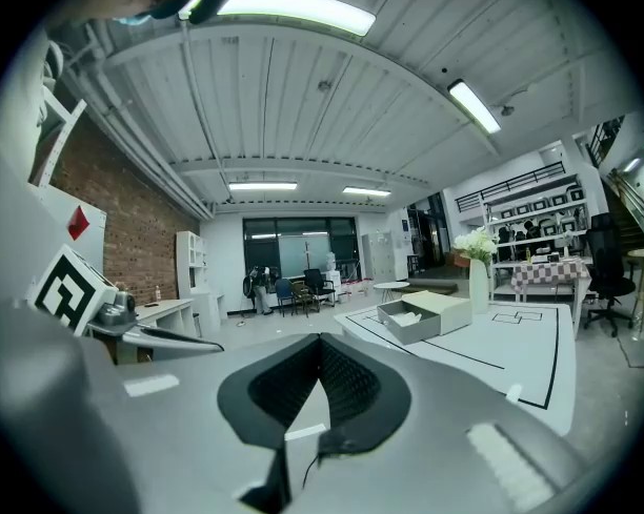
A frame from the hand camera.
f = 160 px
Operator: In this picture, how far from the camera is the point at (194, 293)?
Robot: Approximately 2.23 metres
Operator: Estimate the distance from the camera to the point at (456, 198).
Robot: Approximately 3.73 metres
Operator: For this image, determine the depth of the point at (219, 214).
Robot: Approximately 3.63 metres
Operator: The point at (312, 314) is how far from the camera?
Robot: Approximately 3.18 metres
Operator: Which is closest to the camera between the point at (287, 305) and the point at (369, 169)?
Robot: The point at (369, 169)
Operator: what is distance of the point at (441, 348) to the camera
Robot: Approximately 0.30 metres
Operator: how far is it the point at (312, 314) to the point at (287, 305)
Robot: Approximately 0.95 metres
